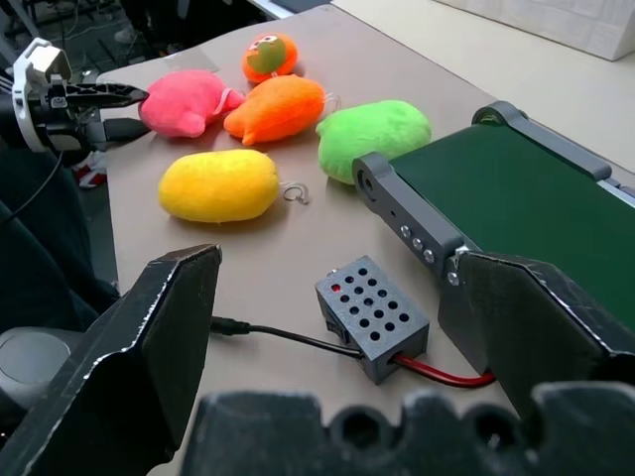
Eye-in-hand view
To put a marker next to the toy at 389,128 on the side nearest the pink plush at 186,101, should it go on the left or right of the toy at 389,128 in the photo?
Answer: Left.
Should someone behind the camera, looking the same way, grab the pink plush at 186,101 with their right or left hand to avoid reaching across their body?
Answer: Left.
